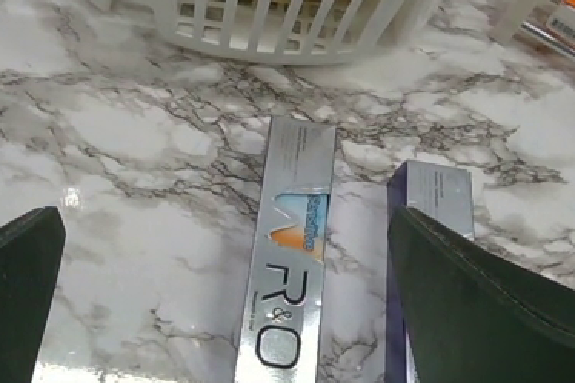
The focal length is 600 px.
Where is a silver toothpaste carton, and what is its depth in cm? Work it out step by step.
Location: (283, 300)
Edges: (252, 259), (324, 268)
Size in pixels = √((324 - 252)² + (268 - 259)²) = 73 px
Real size ≈ 4.5 cm
Distance from the camera = focal length · real size / size in pixels = 600 · 4.5 / 73 = 37.0 cm
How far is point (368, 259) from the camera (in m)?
0.42
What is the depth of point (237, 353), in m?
0.34
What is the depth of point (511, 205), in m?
0.46
